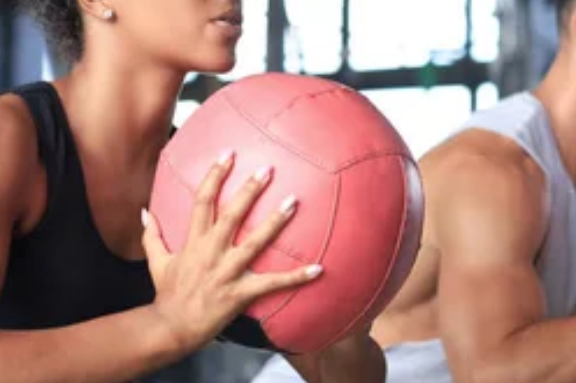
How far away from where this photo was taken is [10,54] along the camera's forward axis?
13.1 meters

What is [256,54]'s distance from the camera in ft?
32.6

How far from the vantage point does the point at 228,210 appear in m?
1.53

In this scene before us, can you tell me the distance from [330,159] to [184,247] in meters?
0.18

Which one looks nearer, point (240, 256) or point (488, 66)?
point (240, 256)

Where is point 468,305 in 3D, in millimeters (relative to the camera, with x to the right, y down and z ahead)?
(229, 145, 2167)

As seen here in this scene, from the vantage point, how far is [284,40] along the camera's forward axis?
619 cm

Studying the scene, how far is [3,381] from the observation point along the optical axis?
1529mm

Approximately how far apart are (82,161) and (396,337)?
2.57 feet

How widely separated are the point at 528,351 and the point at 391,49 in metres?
8.91

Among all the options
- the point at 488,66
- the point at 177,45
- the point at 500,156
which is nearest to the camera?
the point at 177,45

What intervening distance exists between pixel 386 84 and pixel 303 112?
9.51 m

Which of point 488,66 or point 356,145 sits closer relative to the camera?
point 356,145

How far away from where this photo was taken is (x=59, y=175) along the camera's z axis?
5.75 feet

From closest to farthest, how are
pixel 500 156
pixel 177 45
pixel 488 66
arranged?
1. pixel 177 45
2. pixel 500 156
3. pixel 488 66

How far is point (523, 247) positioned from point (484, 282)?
0.08 meters

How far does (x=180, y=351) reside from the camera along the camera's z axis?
1516 millimetres

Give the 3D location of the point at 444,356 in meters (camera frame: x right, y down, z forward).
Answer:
(0.22, 0.23, 2.37)

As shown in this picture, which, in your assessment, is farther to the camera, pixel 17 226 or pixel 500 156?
pixel 500 156

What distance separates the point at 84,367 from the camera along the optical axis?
1.53 metres

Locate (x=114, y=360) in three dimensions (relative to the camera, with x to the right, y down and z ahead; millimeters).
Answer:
(-153, 151, 1531)

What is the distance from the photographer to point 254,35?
9263mm

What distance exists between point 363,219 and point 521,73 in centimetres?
313
